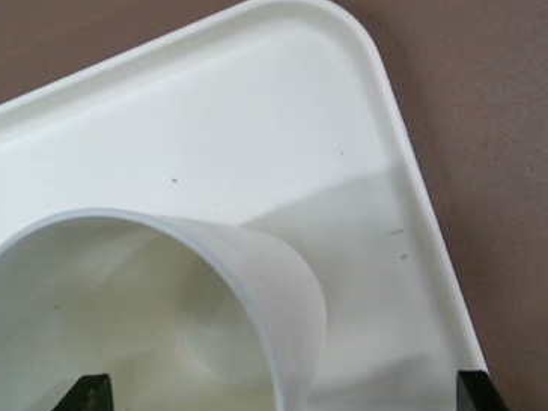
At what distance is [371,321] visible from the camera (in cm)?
18.9

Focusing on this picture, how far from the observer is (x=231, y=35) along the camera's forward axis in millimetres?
198

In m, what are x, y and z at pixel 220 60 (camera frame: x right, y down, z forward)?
(-0.018, -0.050, 0.201)

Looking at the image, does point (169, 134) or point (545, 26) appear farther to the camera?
point (169, 134)

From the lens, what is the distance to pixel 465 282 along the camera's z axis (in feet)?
0.597

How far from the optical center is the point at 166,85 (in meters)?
0.208

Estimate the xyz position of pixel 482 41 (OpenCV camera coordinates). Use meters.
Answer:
(0.067, -0.053, 0.179)

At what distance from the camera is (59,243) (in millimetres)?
150

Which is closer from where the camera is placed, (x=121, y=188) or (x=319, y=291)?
(x=319, y=291)

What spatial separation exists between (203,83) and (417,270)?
9.6cm

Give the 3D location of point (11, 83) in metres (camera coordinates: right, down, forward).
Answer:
(-0.100, -0.047, 0.228)

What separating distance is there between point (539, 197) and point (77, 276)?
0.137 m

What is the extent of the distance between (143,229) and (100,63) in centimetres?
6.8

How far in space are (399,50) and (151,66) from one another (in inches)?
3.41

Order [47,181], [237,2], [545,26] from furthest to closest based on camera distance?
1. [47,181]
2. [237,2]
3. [545,26]

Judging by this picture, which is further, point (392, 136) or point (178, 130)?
point (178, 130)

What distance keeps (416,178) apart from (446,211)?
16mm

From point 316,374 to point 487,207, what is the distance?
0.254ft

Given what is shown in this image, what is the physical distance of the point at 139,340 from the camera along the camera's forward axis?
18.7 cm

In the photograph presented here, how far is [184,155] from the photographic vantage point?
0.677 feet

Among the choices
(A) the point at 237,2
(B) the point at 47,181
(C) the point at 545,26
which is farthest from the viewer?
(B) the point at 47,181

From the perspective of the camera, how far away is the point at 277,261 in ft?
0.556

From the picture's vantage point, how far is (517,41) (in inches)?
6.93
